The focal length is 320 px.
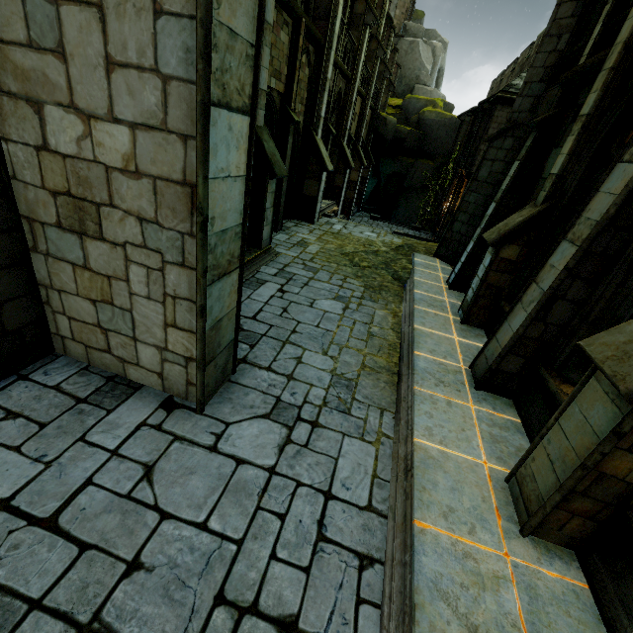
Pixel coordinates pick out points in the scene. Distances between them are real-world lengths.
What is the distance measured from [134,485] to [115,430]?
836mm

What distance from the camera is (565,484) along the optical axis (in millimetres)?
2977

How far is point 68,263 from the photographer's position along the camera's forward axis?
3.96 meters

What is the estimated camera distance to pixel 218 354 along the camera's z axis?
4.36m

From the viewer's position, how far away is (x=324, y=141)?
1619cm

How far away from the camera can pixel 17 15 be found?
2.82 meters

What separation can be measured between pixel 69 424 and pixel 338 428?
3.40 m

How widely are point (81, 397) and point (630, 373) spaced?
589 centimetres

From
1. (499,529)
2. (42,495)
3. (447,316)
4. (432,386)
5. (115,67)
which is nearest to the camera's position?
(115,67)

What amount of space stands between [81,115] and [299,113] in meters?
11.0

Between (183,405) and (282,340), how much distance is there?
227 centimetres

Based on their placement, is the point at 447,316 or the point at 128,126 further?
the point at 447,316

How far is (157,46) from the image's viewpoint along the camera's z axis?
2.63 m

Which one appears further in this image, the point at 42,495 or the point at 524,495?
the point at 524,495

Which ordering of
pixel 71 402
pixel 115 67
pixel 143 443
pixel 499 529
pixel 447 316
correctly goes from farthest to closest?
pixel 447 316
pixel 71 402
pixel 143 443
pixel 499 529
pixel 115 67

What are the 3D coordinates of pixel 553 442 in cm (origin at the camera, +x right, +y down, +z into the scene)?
(250, 133, 334)

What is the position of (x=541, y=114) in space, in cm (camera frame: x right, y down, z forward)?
(615, -553, 866)

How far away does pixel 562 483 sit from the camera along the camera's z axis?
3.03 m

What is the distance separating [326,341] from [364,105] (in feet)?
73.7

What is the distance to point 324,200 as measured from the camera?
1977 centimetres

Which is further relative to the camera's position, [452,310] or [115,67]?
[452,310]

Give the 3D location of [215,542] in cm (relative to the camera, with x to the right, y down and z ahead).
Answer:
(-98, 218, 305)

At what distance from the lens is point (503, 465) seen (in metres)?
4.16
